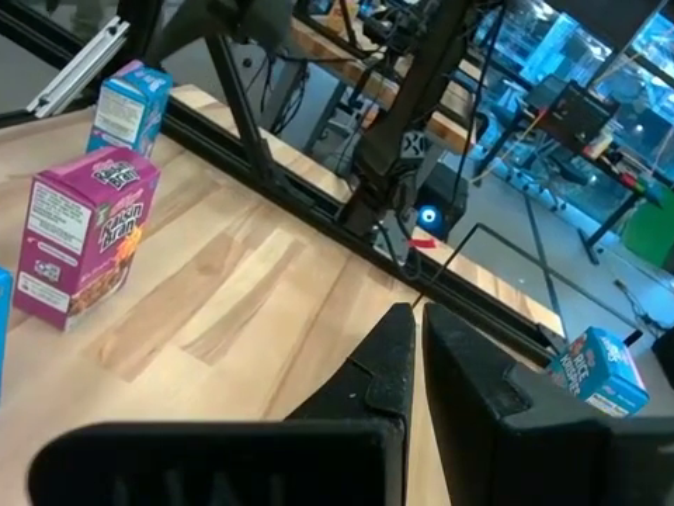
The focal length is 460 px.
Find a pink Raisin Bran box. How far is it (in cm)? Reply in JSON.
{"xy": [91, 194], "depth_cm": 28.6}
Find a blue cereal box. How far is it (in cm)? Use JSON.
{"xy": [593, 370], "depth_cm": 39.7}
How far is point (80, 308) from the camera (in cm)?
34.1
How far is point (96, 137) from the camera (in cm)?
42.7
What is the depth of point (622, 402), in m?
0.381
